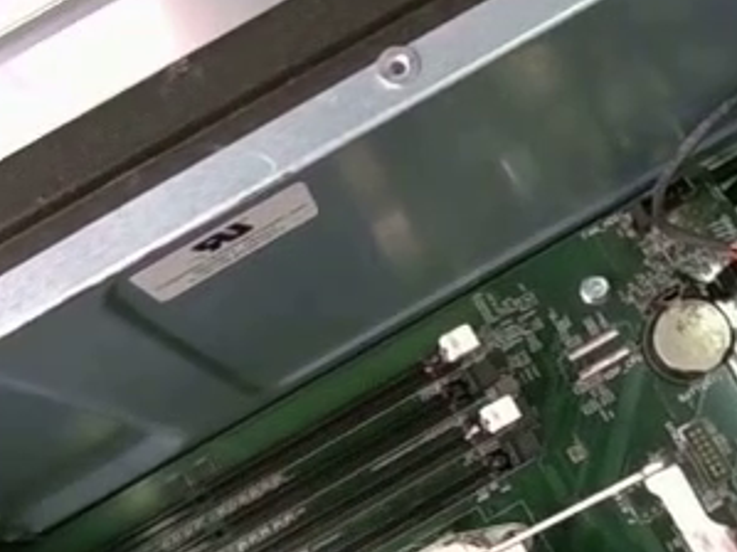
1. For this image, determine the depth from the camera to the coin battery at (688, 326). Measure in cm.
24.9
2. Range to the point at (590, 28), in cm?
12.9
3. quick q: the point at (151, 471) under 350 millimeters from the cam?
yes
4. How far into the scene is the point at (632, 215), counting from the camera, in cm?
26.2
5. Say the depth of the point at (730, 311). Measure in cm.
25.3
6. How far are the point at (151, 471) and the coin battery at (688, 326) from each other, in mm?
146
